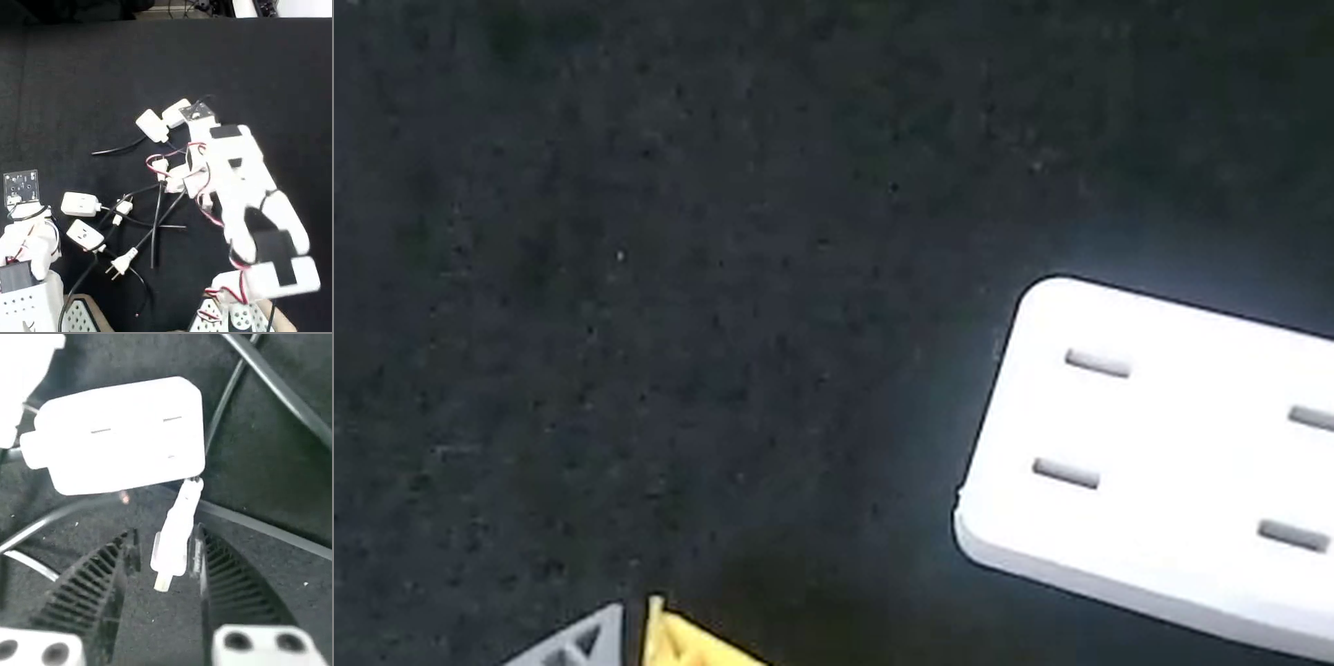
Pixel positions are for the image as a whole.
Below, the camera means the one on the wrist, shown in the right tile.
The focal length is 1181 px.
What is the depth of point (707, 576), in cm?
14.0
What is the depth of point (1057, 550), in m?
0.119
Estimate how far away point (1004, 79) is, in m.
0.146
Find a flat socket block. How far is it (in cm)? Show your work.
Position in the image: (1244, 476)
Endpoints: (1233, 637), (1308, 336)
Apparent size = sqrt((1308 - 1233)^2 + (637 - 336)^2) = 310 px
Actual size ≈ 3.1 cm
Distance from the camera = focal length * actual size / apparent size = 1181 * 3.1 / 310 = 11.8 cm
